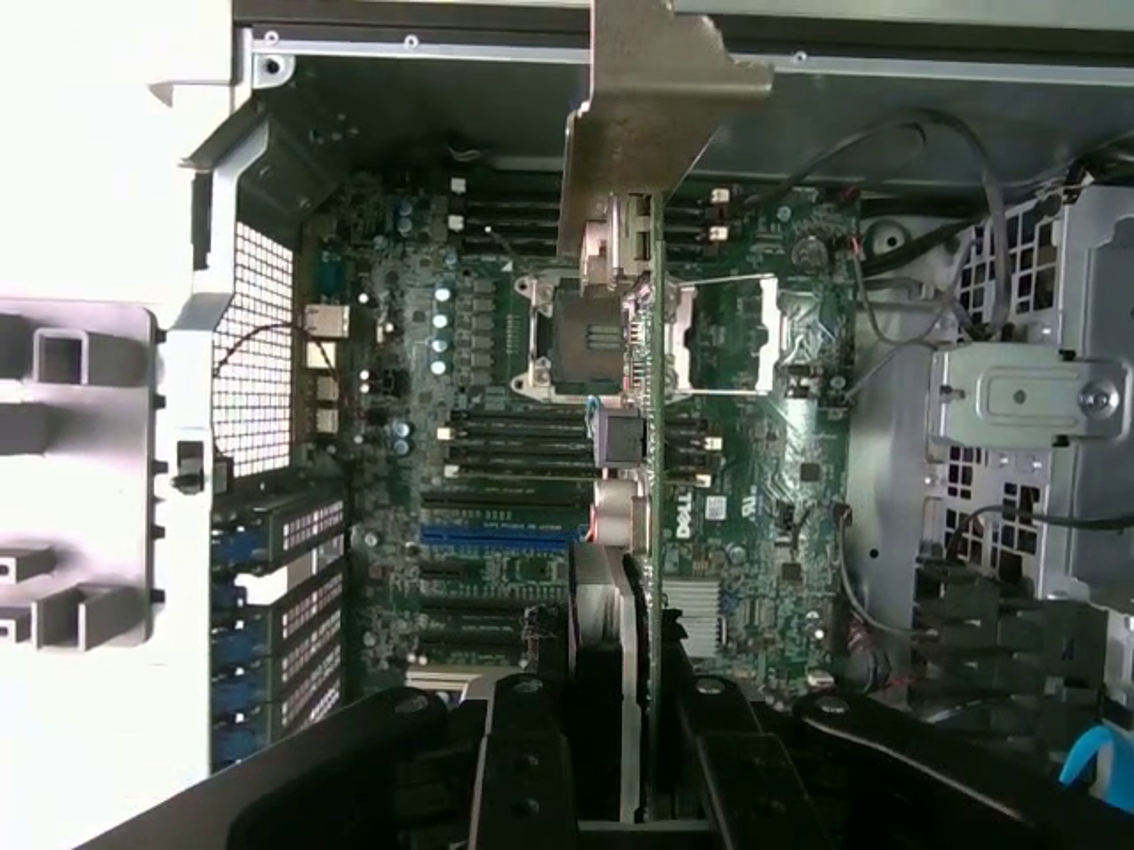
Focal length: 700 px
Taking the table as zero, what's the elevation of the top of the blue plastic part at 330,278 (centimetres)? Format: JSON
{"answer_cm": 2.9}
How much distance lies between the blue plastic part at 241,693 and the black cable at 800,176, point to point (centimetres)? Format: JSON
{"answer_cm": 33.6}
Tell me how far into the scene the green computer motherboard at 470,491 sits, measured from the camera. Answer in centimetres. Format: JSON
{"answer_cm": 39.7}
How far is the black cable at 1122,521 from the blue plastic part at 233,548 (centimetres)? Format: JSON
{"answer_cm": 39.4}
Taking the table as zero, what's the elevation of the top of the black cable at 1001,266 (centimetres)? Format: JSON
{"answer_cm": 11.8}
